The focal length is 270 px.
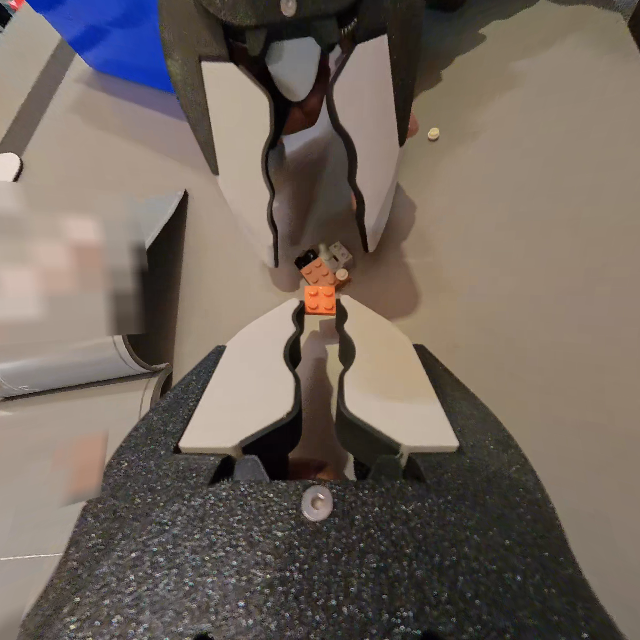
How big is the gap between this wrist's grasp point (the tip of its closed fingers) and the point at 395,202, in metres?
0.104

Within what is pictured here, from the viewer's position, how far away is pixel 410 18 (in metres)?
0.107

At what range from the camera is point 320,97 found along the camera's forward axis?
154 mm

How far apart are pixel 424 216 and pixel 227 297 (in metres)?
0.148

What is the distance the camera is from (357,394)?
0.076m

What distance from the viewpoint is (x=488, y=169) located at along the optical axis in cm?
18.6

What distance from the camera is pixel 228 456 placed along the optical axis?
0.062 metres

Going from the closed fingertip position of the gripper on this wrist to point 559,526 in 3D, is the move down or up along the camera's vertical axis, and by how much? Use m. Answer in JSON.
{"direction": "down", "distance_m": 0.048}

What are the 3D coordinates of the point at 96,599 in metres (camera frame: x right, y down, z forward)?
(-0.033, 0.041, 0.039)

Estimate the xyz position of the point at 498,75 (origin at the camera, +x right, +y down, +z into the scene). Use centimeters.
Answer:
(14.1, -19.2, 21.1)

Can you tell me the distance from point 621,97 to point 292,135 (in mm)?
237

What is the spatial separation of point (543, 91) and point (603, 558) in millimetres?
287

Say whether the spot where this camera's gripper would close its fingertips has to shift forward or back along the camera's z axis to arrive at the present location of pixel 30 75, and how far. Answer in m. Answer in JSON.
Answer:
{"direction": "forward", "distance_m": 0.213}

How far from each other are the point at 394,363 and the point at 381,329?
1.9cm

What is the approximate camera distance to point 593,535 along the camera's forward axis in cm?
11.7

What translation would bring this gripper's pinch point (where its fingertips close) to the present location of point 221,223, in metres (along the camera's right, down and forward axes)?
(-0.078, -0.068, 0.071)

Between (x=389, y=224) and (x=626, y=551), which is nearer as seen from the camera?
(x=626, y=551)

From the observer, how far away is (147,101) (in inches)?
11.39

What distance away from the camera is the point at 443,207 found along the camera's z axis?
18.3 cm

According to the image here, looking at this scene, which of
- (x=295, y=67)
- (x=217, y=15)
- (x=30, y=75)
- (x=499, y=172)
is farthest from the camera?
(x=30, y=75)

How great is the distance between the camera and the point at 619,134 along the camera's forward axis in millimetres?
176

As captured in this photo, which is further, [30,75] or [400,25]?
[30,75]

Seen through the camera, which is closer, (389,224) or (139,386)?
(139,386)

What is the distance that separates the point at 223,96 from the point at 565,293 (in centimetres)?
20.0

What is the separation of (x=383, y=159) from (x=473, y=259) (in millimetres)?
84

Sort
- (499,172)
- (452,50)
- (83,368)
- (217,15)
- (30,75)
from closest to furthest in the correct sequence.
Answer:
(217,15), (83,368), (499,172), (452,50), (30,75)

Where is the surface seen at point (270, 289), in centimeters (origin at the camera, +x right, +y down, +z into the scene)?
(-3.5, -2.1, 18.7)
